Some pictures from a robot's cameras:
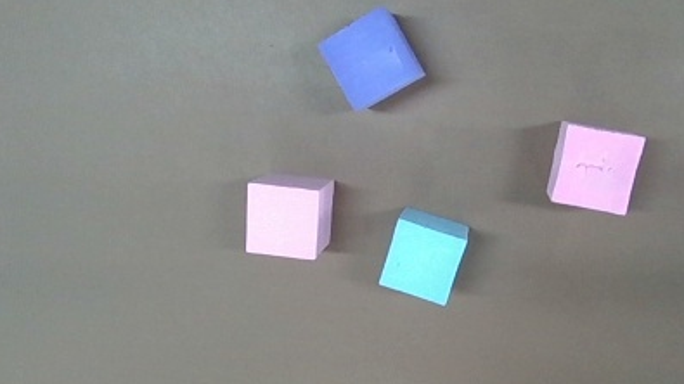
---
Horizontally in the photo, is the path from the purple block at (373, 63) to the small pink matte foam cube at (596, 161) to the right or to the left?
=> right
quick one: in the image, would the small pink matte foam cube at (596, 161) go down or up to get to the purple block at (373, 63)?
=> up
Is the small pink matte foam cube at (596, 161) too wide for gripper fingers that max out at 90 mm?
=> no
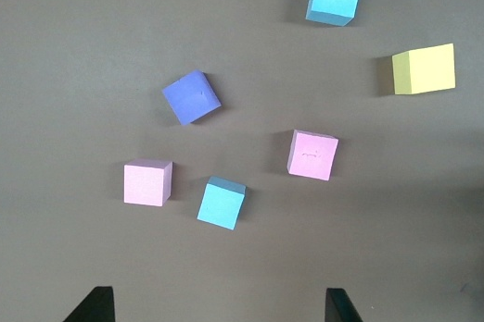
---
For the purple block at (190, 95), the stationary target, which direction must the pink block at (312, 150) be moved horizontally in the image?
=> left
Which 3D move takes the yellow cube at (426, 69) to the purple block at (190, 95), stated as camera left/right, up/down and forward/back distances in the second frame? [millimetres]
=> left by 331 mm, then down by 32 mm, then forward by 23 mm
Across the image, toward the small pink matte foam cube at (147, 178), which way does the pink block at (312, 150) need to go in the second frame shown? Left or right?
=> left
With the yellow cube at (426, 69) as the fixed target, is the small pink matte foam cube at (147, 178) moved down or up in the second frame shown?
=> up
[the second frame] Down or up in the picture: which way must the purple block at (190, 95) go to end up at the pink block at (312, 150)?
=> down
